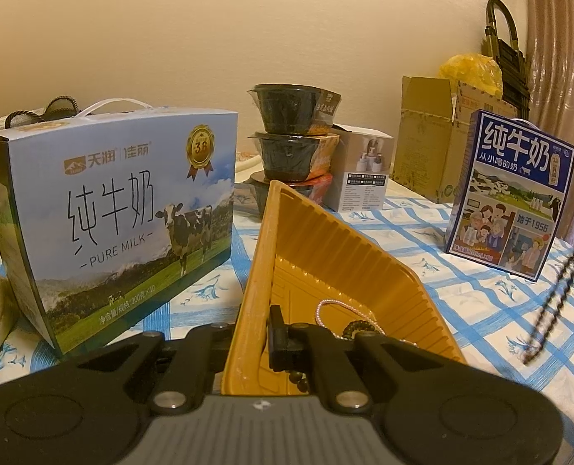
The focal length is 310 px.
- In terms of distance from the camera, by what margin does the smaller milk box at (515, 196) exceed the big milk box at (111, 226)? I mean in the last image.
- 234 millimeters
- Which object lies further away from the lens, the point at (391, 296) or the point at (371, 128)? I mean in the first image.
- The point at (371, 128)
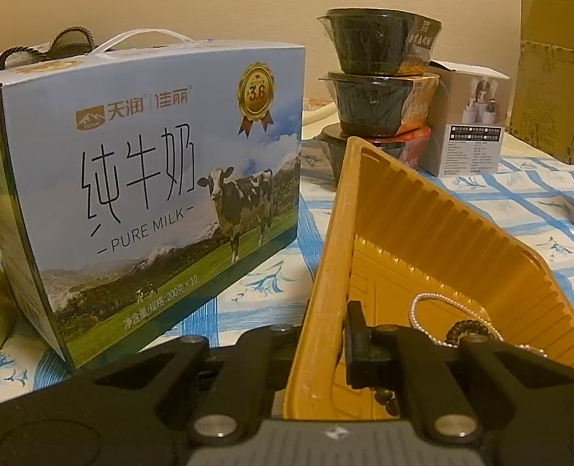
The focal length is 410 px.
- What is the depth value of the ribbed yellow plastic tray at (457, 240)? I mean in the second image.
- 325 millimeters
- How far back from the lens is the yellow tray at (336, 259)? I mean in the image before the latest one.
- 343 millimeters
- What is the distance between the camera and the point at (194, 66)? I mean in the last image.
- 254 millimeters
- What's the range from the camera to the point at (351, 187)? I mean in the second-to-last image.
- 674 millimeters
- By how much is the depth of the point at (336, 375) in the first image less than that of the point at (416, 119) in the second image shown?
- 510 millimeters
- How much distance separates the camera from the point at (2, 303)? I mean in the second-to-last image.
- 214 millimeters
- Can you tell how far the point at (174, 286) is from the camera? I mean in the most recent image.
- 304 millimeters
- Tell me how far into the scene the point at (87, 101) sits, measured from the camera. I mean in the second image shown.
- 199 millimeters
